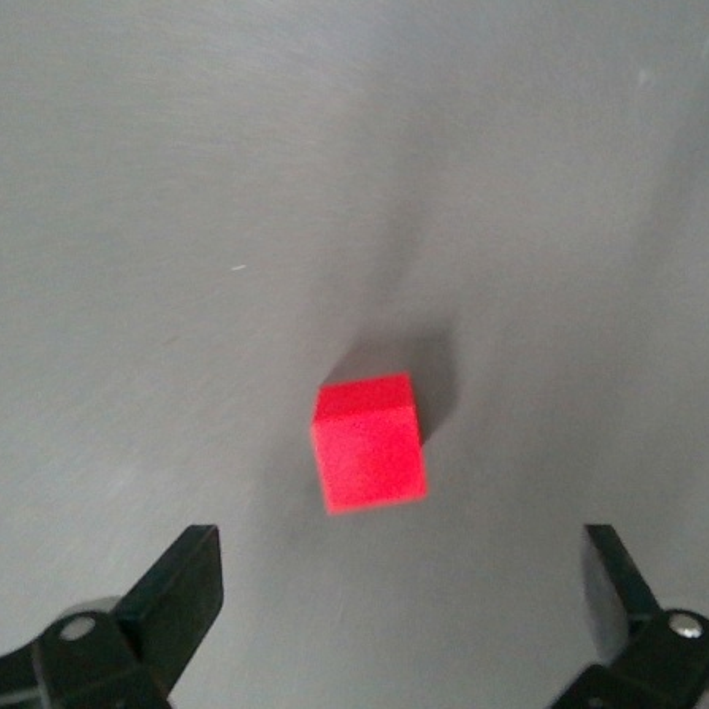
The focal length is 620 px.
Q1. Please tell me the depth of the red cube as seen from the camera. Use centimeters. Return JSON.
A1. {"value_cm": 19.6}

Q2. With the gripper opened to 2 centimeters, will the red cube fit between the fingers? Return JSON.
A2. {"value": false}

